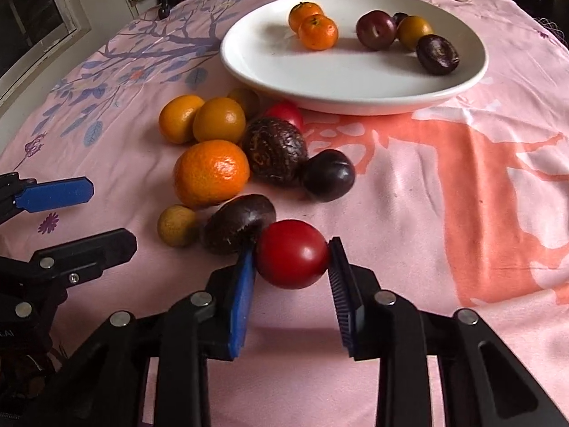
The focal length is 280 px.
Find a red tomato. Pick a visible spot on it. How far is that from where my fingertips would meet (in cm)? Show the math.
Where the fingertips would meet: pixel (296, 252), depth ≈ 12.9 cm
Red tomato: pixel (291, 251), depth ≈ 10.3 cm
Forward = object depth - fingertip depth = 10.3 - 12.9 = -2.6 cm
Right of the fingertips ≈ -0.2 cm
Down from the fingertips ≈ -0.8 cm
Distance = sqrt(forward^2 + right^2 + down^2) = sqrt((-2.6)^2 + (-0.2)^2 + (-0.8)^2) = 2.7 cm
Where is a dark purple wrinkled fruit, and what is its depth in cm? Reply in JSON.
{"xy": [437, 54], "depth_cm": 19.9}
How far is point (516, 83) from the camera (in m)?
0.20
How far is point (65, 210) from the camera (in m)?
0.18
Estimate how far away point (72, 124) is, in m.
0.27
